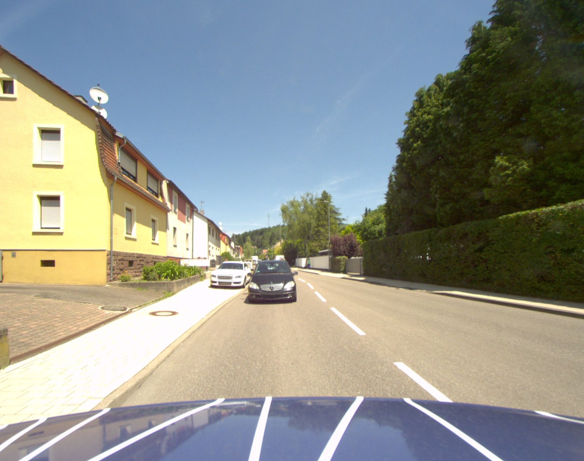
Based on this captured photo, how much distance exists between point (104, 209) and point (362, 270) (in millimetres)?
19744

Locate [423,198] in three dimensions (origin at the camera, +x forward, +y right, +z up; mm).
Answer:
(15913, 7123, 1627)

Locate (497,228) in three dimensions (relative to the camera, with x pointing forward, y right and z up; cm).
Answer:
(1046, 731, -2)

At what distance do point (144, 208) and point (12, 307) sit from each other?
32.0 ft

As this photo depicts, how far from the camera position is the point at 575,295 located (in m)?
8.14

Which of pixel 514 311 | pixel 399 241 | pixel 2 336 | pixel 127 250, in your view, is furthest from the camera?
pixel 399 241

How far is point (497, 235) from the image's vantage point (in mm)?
10414

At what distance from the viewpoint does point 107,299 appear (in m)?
8.58

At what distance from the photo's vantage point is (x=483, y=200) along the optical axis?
13742mm

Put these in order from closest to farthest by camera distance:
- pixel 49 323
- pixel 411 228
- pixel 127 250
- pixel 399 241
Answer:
pixel 49 323
pixel 127 250
pixel 399 241
pixel 411 228

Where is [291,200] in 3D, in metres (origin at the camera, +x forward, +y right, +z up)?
(54.40, -0.37, 5.60)

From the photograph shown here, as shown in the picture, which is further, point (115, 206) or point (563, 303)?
point (115, 206)

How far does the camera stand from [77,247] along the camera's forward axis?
34.7 ft

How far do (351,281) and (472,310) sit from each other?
11164mm

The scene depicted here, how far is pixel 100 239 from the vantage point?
1077 cm

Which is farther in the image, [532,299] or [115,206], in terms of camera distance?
[115,206]

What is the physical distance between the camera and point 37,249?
10.3 metres

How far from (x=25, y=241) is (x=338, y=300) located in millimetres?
13078

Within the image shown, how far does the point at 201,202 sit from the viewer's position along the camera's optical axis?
132ft

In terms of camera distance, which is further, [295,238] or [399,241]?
[295,238]

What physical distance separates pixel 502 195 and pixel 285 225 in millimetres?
44263

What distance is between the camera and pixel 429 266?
1439cm

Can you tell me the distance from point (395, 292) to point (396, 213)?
761 cm
